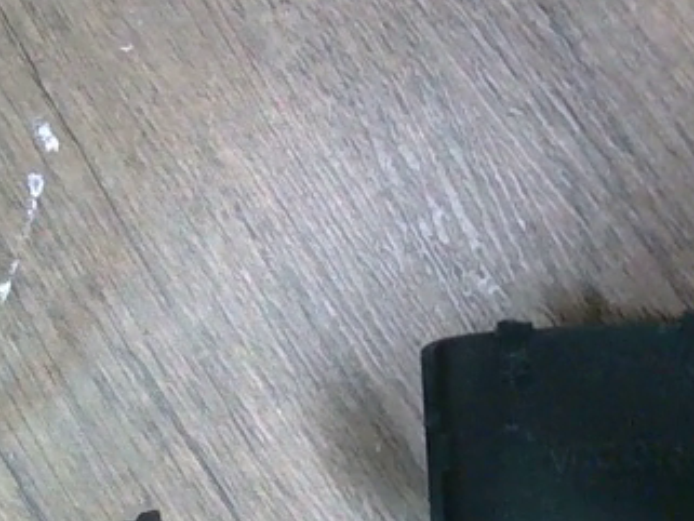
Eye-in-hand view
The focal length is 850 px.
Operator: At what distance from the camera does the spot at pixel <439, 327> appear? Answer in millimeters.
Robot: about 107 millimeters
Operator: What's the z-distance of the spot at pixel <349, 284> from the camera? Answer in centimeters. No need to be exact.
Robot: about 11 centimeters
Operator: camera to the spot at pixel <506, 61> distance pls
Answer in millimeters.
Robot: about 96 millimeters
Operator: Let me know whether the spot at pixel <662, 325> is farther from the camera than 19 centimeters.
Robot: no
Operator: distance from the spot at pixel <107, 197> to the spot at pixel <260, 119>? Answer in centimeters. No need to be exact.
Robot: about 3 centimeters
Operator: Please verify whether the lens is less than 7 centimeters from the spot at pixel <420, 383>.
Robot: no
